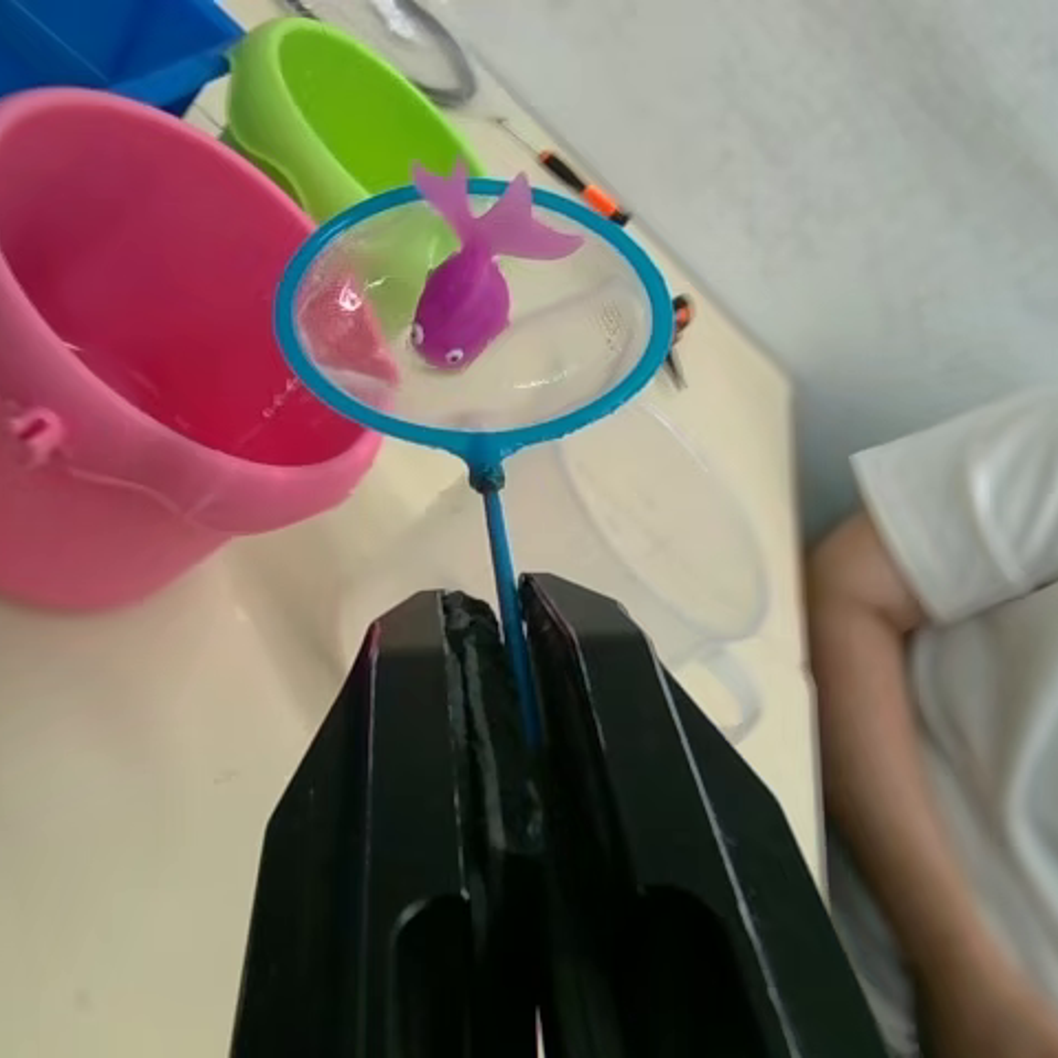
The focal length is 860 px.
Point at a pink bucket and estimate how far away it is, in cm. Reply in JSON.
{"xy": [100, 417], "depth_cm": 16.7}
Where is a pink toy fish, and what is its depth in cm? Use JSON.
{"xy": [461, 309], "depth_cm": 16.9}
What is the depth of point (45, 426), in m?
0.17
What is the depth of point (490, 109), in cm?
63.4
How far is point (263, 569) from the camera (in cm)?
28.2
